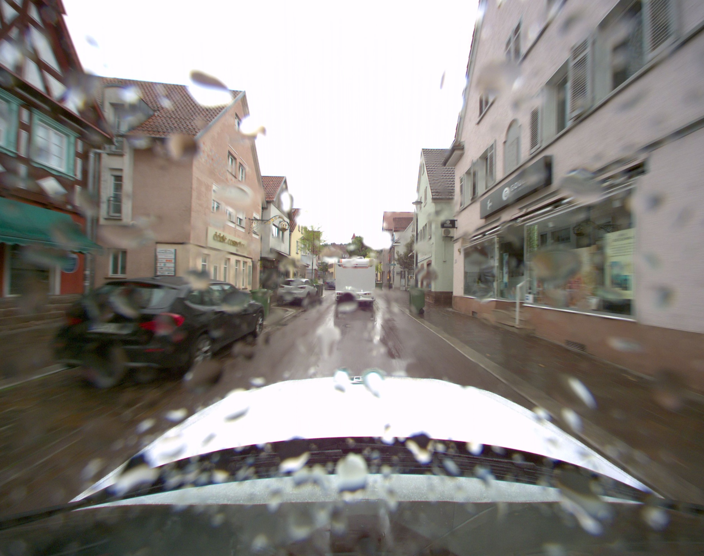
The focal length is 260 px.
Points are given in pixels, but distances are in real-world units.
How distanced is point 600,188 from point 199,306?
7340 mm

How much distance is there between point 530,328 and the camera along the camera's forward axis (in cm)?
669

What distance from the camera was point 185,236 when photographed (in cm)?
1200

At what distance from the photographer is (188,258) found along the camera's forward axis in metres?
12.0

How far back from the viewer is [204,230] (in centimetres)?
1326

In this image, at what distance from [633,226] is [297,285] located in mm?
12929

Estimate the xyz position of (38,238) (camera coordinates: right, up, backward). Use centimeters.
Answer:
(-738, 88, -611)

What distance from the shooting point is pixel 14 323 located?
21.0 feet

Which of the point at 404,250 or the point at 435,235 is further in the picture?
the point at 404,250

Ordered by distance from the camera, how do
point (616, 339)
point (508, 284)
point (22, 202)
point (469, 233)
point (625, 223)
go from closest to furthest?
point (625, 223), point (616, 339), point (22, 202), point (508, 284), point (469, 233)

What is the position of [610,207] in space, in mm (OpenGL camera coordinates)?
(5243, 1408, -5438)

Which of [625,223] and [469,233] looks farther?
[469,233]

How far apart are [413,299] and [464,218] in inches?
167

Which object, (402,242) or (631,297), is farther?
(402,242)

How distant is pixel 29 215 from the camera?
263 inches

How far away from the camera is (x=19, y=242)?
582 cm

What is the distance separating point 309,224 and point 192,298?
19.3 metres

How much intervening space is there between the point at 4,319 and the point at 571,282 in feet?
43.8

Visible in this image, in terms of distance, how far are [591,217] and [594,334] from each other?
10.2 feet

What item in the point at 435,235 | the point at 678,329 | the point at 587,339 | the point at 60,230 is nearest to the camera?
the point at 678,329

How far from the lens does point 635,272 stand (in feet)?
13.7

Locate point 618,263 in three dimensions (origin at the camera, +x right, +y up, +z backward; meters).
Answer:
(4.68, 0.22, -4.71)

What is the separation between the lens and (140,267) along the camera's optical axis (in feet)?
38.6
